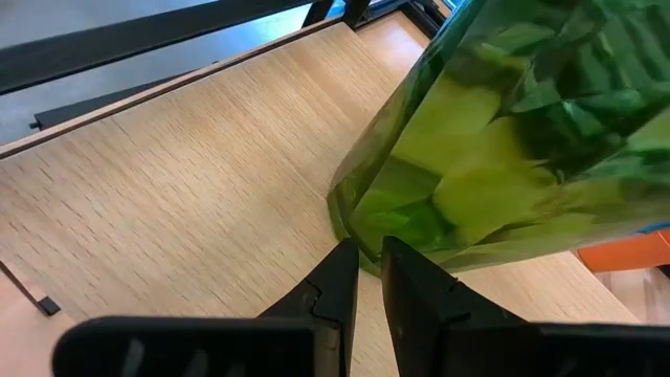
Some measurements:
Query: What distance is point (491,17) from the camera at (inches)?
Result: 2.7
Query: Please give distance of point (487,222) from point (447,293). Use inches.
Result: 1.3
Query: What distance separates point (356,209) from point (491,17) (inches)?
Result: 2.8
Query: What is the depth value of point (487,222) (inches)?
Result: 3.6
